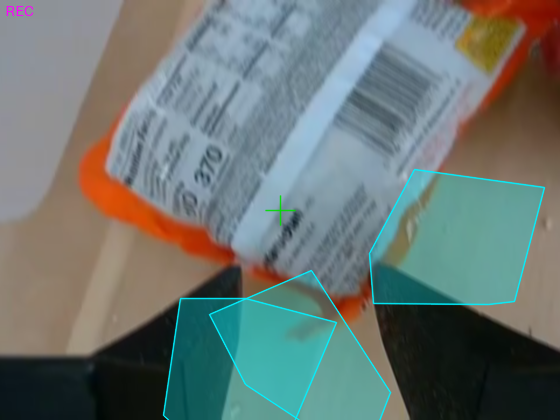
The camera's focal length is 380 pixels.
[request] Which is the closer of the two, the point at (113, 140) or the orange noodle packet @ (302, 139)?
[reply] the orange noodle packet @ (302, 139)
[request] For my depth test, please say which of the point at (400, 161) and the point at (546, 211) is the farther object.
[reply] the point at (546, 211)
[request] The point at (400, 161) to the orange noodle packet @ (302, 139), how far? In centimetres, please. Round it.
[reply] around 3 centimeters
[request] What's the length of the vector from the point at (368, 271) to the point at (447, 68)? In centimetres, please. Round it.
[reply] around 6 centimeters
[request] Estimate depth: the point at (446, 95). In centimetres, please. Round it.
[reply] around 11 centimeters
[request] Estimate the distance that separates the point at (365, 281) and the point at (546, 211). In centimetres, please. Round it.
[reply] around 9 centimeters
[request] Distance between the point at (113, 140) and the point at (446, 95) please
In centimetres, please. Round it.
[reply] around 11 centimeters
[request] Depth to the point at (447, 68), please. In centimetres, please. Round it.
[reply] around 11 centimeters
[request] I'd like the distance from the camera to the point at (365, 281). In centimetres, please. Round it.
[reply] around 11 centimeters
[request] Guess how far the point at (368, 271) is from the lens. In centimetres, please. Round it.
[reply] around 11 centimeters
